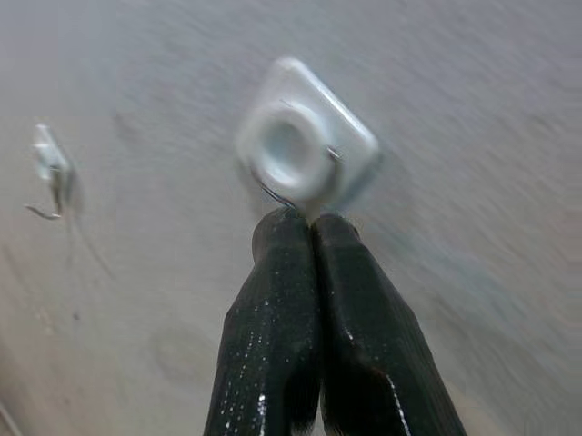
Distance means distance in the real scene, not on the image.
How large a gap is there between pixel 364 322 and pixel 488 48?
0.066 meters

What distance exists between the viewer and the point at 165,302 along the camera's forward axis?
22.0 cm

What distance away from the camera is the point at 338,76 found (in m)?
0.106

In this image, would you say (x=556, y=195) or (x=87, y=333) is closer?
(x=556, y=195)

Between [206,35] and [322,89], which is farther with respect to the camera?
[206,35]

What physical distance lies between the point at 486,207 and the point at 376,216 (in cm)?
3.0

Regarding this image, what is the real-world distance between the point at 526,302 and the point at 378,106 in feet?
0.206

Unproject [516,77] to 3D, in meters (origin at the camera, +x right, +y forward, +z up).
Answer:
(0.049, 0.080, 0.029)

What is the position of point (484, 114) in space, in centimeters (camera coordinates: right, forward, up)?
(4.6, 8.6, 2.3)

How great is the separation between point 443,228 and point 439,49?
1.78 inches

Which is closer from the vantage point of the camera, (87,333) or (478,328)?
(478,328)

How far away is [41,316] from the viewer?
454 millimetres

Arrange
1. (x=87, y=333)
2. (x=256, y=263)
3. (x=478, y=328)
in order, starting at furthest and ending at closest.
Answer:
1. (x=87, y=333)
2. (x=478, y=328)
3. (x=256, y=263)

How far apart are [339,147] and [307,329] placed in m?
0.063

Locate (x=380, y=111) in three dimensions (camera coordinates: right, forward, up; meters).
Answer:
(0.025, 0.101, 0.028)

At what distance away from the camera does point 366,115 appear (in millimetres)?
104

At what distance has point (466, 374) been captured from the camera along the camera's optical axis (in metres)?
0.109

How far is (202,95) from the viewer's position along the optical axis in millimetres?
145

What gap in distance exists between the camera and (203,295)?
19.0 centimetres

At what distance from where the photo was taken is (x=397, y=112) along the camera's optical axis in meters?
0.098

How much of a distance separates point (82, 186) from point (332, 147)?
0.205 m

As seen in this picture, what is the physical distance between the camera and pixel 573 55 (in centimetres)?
7.2

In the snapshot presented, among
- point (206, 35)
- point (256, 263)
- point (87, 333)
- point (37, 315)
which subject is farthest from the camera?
point (37, 315)
